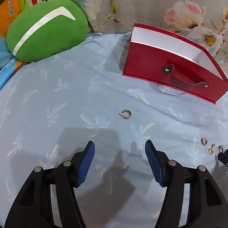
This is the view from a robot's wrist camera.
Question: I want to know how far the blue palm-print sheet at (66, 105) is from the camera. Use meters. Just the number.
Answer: 0.189

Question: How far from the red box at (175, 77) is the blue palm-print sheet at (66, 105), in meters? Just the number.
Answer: 0.223

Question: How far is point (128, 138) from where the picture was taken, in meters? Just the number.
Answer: 0.162

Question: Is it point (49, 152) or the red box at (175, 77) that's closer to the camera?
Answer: point (49, 152)

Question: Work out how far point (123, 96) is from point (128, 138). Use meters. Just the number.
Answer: 0.089

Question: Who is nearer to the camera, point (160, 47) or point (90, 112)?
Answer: point (90, 112)

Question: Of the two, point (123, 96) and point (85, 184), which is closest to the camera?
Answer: point (85, 184)

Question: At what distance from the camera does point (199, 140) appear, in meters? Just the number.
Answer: 0.165

